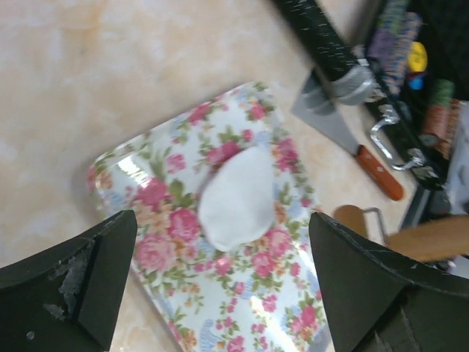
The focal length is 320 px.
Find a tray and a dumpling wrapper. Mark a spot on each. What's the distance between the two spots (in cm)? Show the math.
Tray: at (235, 299), depth ≈ 30.4 cm
Dumpling wrapper: at (235, 207), depth ≈ 29.8 cm
Difference across the image ≈ 8.7 cm
Depth difference = 30.4 - 29.8 = 0.6 cm
Total distance = sqrt(difference across the image^2 + depth difference^2) = sqrt(8.7^2 + 0.6^2) = 8.7 cm
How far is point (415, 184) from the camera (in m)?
0.55
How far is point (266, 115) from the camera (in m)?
0.35
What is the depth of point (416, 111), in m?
0.55
